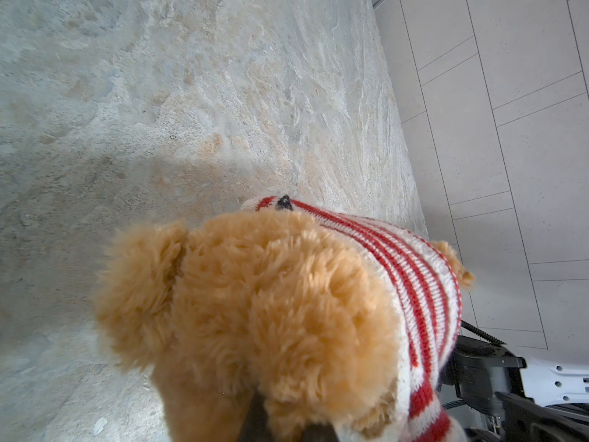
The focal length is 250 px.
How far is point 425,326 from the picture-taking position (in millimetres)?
129

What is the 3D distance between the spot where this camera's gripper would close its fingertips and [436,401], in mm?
100

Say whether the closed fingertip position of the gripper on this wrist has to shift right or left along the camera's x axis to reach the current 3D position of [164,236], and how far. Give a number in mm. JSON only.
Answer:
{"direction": "left", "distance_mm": 44}

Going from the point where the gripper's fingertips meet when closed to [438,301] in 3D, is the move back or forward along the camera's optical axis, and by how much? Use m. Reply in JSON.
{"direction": "forward", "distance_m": 0.045}

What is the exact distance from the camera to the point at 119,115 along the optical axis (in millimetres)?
203

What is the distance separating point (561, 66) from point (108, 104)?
76.0cm

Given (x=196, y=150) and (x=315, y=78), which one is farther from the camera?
(x=315, y=78)

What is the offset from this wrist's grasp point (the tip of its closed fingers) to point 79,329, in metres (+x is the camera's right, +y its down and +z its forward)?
(-0.142, 0.012, 0.068)

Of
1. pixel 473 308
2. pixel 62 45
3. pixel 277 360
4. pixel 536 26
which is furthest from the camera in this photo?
pixel 473 308

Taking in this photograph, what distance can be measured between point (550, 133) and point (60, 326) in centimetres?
80.8

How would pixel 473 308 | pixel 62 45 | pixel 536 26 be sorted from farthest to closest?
pixel 473 308, pixel 536 26, pixel 62 45

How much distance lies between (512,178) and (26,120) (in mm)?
788

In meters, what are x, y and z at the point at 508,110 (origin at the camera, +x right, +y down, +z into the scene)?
(0.467, -0.223, 0.568)

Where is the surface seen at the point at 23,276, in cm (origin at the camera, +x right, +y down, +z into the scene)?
(-16.9, 3.2, 14.6)

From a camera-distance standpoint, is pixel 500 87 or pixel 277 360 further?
pixel 500 87

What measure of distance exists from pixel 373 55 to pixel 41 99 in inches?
24.83

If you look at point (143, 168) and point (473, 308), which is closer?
point (143, 168)

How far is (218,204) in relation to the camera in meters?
0.25

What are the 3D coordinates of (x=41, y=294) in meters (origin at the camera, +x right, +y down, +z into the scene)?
(-0.162, 0.044, 0.150)

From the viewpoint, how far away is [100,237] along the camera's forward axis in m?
0.18

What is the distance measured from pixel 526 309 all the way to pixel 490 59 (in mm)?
539

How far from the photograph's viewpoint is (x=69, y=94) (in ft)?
0.60

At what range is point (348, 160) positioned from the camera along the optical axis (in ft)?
1.45

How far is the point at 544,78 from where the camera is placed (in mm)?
528

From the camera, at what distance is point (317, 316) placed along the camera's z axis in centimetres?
6.9

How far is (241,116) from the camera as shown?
0.29 m

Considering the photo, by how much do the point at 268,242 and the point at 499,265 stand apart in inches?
29.09
